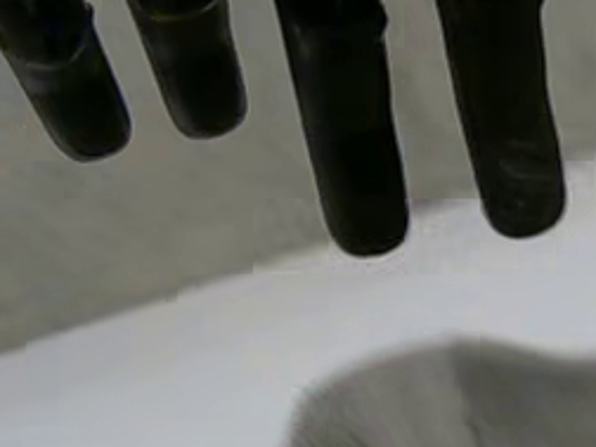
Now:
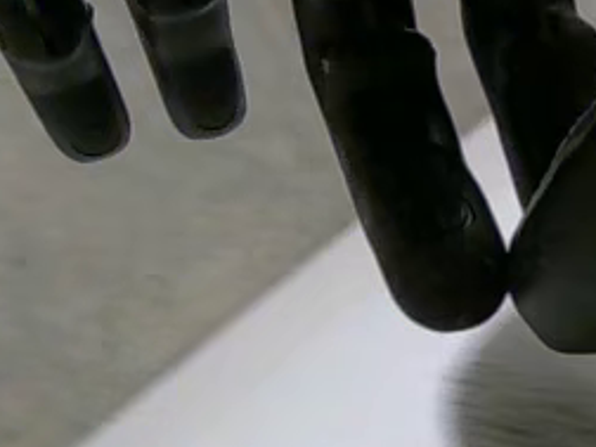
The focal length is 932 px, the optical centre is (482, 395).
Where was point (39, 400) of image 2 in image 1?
[29, 289]
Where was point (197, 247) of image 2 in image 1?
[208, 210]
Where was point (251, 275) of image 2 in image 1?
[245, 249]
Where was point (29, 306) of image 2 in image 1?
[51, 209]
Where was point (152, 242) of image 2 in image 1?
[172, 193]
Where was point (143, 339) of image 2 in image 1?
[135, 269]
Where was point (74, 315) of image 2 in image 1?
[85, 230]
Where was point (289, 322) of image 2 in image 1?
[259, 300]
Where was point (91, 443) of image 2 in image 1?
[59, 339]
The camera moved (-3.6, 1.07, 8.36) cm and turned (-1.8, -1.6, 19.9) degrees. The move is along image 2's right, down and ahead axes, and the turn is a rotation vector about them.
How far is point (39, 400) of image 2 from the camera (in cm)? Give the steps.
Match in image 1: (29, 289)
Lens distortion: small
Corrected for the turn = (29, 289) rotated by (1.8, 1.6, -19.9) degrees = (46, 416)
Shift in y = 416 − 400 = 16 px
Pixels from centre = 416 − 395 = 21 px
Depth = (focal length × move down − pixels from centre × move ahead) / shift = (932 × 1.07 − 21 × 8.36) / 16 = (997.24 − 175.56) / 16 = 821.68 / 16 = 51.4 cm
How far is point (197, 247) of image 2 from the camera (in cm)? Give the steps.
Match in image 1: (208, 210)
Lens distortion: small
Corrected for the turn = (208, 210) rotated by (1.8, 1.6, -19.9) degrees = (183, 282)
Shift in y = 282 − 247 = 35 px
Pixels from centre = 282 − 395 = -113 px
Depth = (focal length × move down − pixels from centre × move ahead) / shift = (932 × 1.07 − (-113) × 8.36) / 35 = (997.24 − (-944.68)) / 35 = 1941.92 / 35 = 55.5 cm
